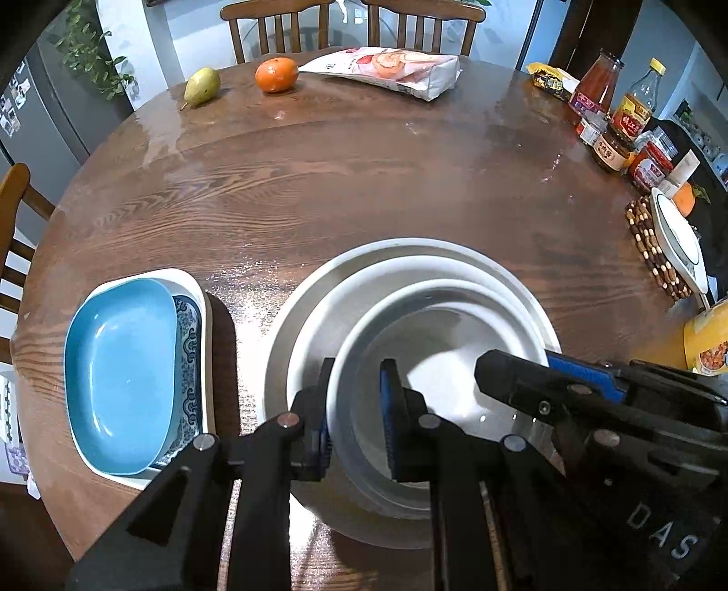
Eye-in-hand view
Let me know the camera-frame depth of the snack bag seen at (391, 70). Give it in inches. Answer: The snack bag seen at (391, 70) is at a depth of 10.5 in.
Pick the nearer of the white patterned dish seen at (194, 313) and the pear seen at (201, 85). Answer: Out of the white patterned dish seen at (194, 313) and the pear seen at (201, 85), closest to the camera is the white patterned dish.
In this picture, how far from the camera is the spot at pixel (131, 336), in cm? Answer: From where the picture was taken, the spot at pixel (131, 336) is about 15.0 cm away.
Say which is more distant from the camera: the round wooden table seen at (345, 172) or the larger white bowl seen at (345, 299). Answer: Given the round wooden table seen at (345, 172) and the larger white bowl seen at (345, 299), the farther one from the lens is the round wooden table.
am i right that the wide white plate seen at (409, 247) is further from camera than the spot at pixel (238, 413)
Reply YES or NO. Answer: NO
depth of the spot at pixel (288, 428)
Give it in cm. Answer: The distance between the lens and the spot at pixel (288, 428) is 7.4 cm.
